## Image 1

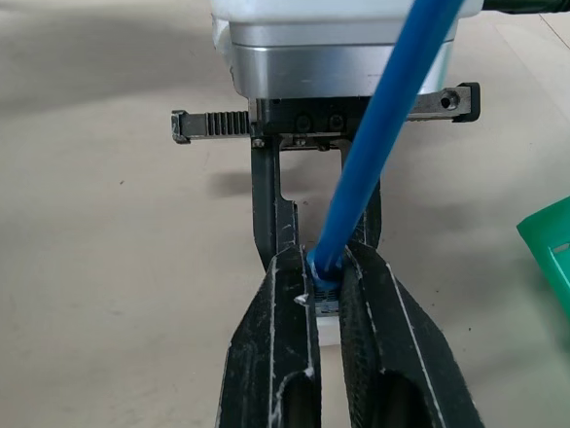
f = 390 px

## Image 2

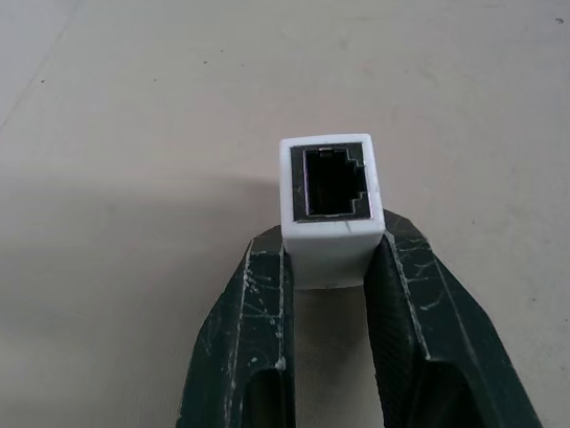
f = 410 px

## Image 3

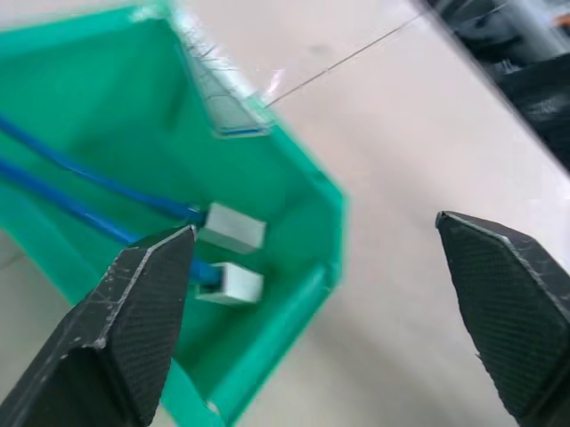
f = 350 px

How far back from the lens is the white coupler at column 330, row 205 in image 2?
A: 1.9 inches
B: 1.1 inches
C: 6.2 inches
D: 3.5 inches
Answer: D
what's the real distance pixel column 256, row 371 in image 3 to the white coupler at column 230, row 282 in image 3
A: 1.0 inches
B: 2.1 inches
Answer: B
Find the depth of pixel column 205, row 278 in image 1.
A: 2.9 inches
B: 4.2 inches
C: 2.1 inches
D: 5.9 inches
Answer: D
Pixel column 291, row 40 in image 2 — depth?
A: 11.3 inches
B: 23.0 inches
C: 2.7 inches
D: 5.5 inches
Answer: D
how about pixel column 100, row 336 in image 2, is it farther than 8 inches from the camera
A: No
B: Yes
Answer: A
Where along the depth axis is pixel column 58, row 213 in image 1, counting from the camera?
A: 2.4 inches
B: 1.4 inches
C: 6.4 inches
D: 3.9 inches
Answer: C
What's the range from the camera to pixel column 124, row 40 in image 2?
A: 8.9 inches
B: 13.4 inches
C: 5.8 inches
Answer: C
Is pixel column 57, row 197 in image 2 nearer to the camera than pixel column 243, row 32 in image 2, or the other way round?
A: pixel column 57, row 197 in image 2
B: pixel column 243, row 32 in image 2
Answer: A
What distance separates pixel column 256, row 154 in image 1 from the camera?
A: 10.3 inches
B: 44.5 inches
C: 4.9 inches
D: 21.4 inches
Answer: C
